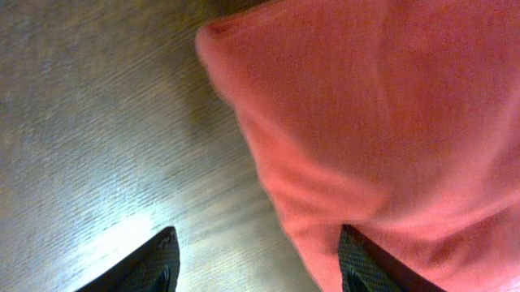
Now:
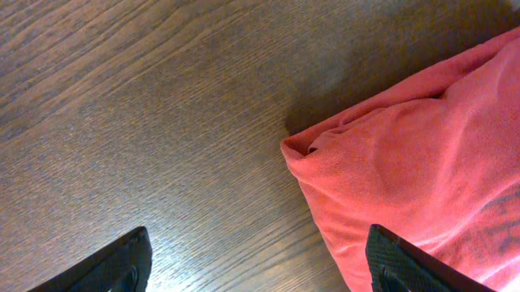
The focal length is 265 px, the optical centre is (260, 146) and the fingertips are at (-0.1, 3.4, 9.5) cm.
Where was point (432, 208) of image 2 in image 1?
[476, 166]
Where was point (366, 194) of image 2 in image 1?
[348, 130]
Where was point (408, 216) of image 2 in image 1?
[429, 177]
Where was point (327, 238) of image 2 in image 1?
[278, 204]
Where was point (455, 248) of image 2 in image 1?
[482, 233]
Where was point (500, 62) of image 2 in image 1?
out of view
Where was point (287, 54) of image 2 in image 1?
out of view
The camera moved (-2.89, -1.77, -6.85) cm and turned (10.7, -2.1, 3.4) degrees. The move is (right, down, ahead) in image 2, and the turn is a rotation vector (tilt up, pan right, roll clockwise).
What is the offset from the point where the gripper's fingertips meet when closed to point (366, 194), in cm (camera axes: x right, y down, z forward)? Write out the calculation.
In image 1: (348, 130)
Lens distortion: small
Corrected for the turn = (348, 130) rotated by (-10.7, 2.1, -3.4) degrees = (360, 174)
Shift in y = 174 − 194 = -20 px
Pixels from centre = 174 − 146 = 28 px
Depth = (focal length × move down − pixels from centre × move ahead) / shift = (265 × (-1.77) − 28 × (-6.85)) / (-20) = (-469.05 − (-191.8)) / (-20) = -277.25 / (-20) = 13.9 cm
Right of the camera = (x − centre x) × depth / focal length = (366 − 260) × 13.9 / 265 = 5.6 cm
Down from the camera = (y − centre y) × depth / focal length = (194 − 146) × 13.9 / 265 = 2.5 cm
Offset = (right, down, depth) − fingertips = (5.6, 2.5, 13.9) − (-0.1, 3.4, 9.5) = (5.7, -0.9, 4.4) cm
Between the fingers? no
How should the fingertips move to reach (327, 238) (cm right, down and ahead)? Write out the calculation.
In image 1: (278, 204)
Lens distortion: small
Corrected for the turn = (278, 204) rotated by (-10.7, 2.1, -3.4) degrees = (294, 257)
Shift in x = 294 − 327 = -33 px
Pixels from centre = 294 − 260 = 34 px
Depth = (focal length × move right − pixels from centre × move ahead) / shift = (265 × (-2.89) − 34 × (-6.85)) / (-33) = (-765.85 − (-232.9)) / (-33) = -532.95 / (-33) = 16.2 cm
Right of the camera = (x − centre x) × depth / focal length = (327 − 260) × 16.2 / 265 = 4.1 cm
Down from the camera = (y − centre y) × depth / focal length = (238 − 146) × 16.2 / 265 = 5.6 cm
Offset = (right, down, depth) − fingertips = (4.1, 5.6, 16.2) − (-0.1, 3.4, 9.5) = (4.2, 2.2, 6.7) cm
Between the fingers? no
